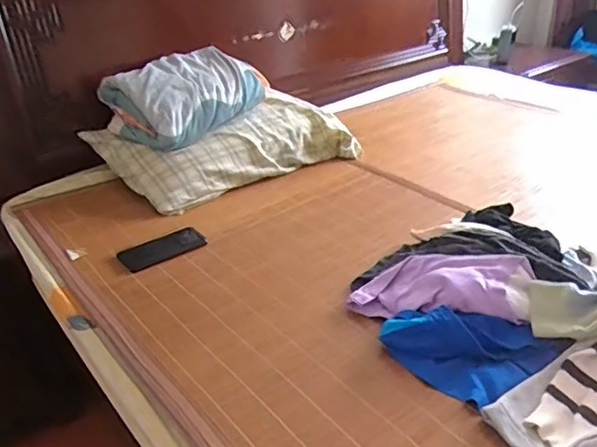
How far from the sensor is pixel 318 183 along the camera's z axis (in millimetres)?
1289

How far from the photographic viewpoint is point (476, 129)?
1563mm

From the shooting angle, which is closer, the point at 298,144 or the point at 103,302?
the point at 103,302

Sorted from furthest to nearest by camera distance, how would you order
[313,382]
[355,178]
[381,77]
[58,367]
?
1. [381,77]
2. [355,178]
3. [58,367]
4. [313,382]

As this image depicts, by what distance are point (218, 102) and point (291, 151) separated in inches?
8.12

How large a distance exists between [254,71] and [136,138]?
329mm

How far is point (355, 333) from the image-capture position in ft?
2.73

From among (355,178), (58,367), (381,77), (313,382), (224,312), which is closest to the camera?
(313,382)

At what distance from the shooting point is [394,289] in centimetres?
87.5

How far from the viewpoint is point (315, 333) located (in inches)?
32.76

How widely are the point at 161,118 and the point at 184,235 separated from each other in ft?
0.93

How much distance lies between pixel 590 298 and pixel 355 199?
0.55 m

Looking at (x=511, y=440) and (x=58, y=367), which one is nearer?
(x=511, y=440)

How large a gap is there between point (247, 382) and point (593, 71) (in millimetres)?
2096

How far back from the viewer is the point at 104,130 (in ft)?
4.12

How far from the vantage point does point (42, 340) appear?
1.06 m

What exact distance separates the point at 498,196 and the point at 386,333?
55.6 cm

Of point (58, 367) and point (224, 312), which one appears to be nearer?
point (224, 312)

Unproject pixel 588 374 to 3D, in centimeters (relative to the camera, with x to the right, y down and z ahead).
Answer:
(37.3, 19.6, 71.3)

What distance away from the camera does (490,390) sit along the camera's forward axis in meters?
0.70

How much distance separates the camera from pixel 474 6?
2.21 metres

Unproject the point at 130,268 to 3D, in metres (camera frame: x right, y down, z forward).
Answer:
(-0.311, 0.083, 1.023)

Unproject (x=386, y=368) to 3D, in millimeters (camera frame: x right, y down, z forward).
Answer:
(124, 204, 777)
